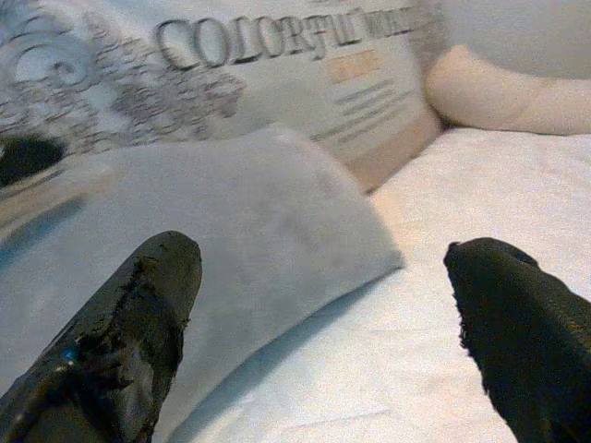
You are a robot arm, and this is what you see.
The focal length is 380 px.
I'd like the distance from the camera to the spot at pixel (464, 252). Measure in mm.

approximately 92 millimetres

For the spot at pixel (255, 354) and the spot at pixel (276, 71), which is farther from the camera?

the spot at pixel (276, 71)

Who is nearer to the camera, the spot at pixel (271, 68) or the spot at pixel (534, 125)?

the spot at pixel (271, 68)

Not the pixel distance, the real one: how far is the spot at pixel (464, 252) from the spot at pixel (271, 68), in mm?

approximately 472 millimetres

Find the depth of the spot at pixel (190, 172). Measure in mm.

approximately 322 millimetres

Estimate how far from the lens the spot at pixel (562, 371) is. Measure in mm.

approximately 61 millimetres

